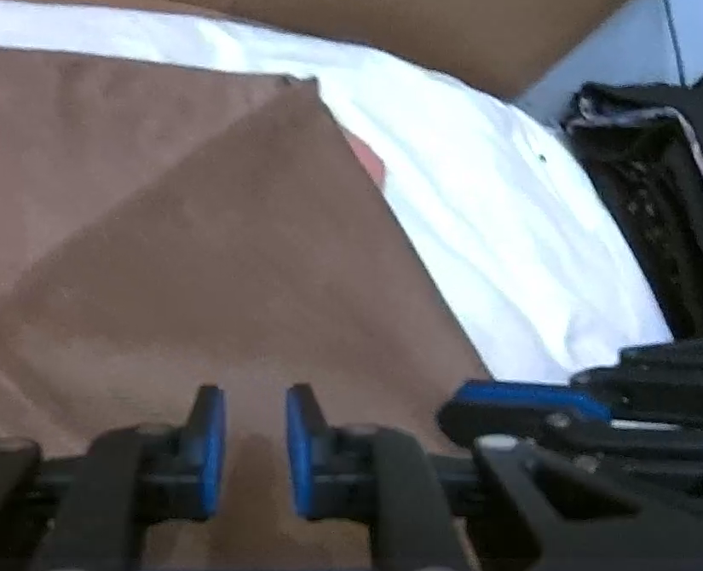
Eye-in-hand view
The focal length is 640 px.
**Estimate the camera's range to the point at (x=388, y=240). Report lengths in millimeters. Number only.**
272

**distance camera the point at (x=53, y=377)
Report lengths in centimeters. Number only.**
16.1

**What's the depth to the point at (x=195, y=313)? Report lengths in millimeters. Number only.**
200

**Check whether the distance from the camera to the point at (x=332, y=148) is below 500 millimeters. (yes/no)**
Yes

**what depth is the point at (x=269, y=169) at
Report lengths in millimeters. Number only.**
254

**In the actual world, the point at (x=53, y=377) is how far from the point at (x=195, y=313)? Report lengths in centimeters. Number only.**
5.4

